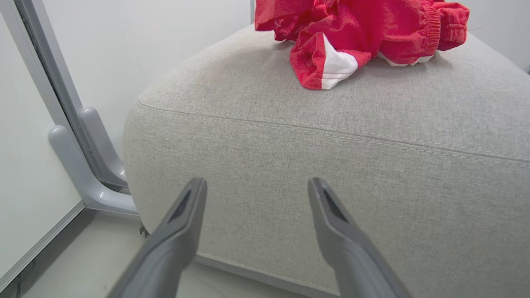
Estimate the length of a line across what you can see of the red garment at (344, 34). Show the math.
True size: about 22.3 cm
Edges: (275, 34), (466, 34)
Apparent size = 466 - 275 = 191 px
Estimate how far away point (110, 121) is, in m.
0.597
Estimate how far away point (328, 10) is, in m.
0.333
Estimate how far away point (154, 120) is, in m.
0.314
